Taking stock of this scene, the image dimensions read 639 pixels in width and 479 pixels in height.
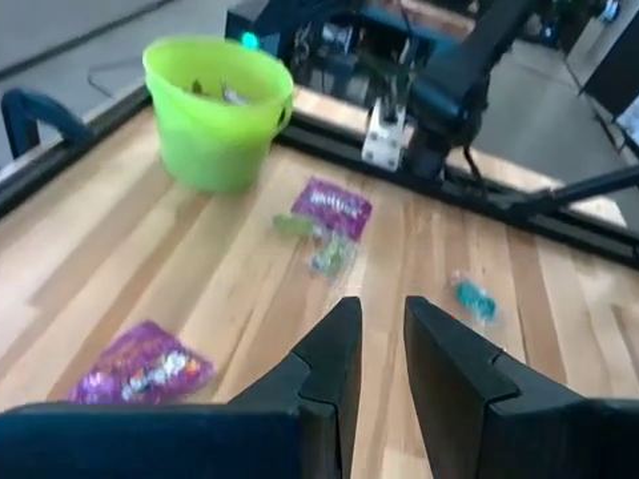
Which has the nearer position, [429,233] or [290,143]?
[429,233]

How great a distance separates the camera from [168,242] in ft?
1.36

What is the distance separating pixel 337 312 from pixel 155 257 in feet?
1.12

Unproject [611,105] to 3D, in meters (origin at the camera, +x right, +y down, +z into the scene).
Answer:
(2.556, -1.171, 3.588)

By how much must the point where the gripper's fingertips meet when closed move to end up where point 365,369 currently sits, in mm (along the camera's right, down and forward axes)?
(22, 90, 256)

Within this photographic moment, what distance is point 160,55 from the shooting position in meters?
0.46

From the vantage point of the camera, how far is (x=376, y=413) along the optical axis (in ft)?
1.11

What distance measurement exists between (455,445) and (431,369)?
0.57 inches

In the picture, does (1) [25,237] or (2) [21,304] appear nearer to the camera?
(2) [21,304]

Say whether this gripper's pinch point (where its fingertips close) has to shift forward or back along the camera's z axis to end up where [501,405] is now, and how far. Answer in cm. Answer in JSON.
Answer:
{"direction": "back", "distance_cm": 5.3}

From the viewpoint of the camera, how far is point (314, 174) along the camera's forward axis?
1.802ft

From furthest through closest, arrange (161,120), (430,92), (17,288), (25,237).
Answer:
(430,92) → (161,120) → (25,237) → (17,288)

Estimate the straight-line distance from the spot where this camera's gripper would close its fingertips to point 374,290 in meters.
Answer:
0.33

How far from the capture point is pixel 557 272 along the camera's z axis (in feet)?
1.73

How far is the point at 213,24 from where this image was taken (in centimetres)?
316.7

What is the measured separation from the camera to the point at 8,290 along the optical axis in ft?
1.13

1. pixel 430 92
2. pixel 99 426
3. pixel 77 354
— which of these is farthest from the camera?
pixel 430 92

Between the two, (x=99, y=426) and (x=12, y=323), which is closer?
(x=99, y=426)

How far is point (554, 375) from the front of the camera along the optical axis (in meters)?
0.40

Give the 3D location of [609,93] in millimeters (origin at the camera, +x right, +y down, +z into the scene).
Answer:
(2547, -1283, 3610)

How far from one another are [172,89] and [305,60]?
2.27 meters

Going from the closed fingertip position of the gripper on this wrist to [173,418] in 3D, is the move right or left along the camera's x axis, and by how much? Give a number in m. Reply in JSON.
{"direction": "left", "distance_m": 0.029}

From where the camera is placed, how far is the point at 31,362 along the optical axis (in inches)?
12.17

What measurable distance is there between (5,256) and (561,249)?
61.4 centimetres

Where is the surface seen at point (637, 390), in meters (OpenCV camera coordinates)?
(0.323, 0.154, 0.413)

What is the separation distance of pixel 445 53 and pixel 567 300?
321 millimetres

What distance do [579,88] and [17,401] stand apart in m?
5.20
